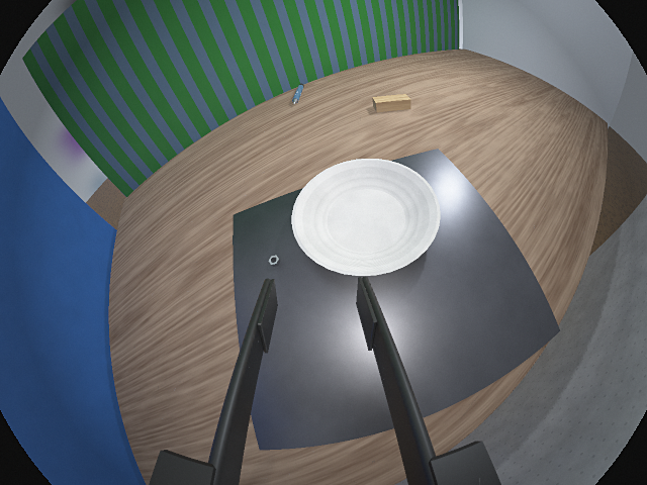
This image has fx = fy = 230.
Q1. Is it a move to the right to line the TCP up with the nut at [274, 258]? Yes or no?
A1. no

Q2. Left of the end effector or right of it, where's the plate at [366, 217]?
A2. right

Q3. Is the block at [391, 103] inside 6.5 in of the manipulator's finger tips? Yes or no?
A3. no

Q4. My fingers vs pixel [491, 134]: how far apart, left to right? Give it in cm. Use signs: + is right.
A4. 27.9

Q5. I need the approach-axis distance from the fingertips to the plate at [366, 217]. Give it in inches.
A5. 4.8

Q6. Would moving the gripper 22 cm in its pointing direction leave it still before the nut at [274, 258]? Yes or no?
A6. no

